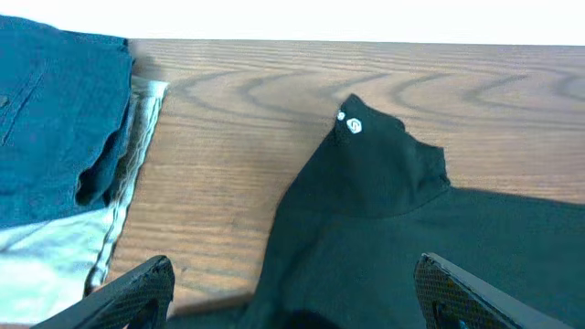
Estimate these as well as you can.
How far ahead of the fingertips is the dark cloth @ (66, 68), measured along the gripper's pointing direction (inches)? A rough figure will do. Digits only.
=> 10
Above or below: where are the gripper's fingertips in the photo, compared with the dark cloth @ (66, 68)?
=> below
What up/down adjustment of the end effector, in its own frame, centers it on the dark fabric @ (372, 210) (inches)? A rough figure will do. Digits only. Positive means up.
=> -5
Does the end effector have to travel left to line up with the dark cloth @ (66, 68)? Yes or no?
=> yes
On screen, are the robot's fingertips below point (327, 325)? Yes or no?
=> no
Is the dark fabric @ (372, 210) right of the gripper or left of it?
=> right
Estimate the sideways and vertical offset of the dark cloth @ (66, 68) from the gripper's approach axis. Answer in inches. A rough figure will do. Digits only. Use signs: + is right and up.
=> -9, 1
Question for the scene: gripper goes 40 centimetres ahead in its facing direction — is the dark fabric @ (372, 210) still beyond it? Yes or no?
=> no
